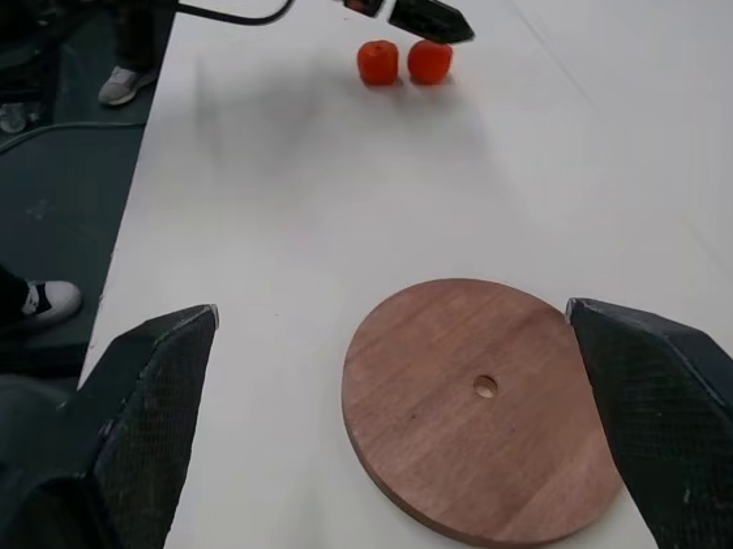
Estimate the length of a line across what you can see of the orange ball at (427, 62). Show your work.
Actual size ≈ 3.7 cm
Endpoints: (407, 62), (450, 62)
Size in the image = 450 - 407 = 43 px
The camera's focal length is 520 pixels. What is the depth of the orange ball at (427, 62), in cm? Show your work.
Distance from the camera = focal length × actual size / size in the image = 520 × 3.7 / 43 = 44.7 cm
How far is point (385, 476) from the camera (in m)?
0.22
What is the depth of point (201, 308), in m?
0.10
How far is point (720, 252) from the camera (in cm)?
33.5
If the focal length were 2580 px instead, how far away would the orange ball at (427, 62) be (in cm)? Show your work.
Distance from the camera = focal length × actual size / size in the image = 2580 × 3.7 / 43 = 222.0 cm
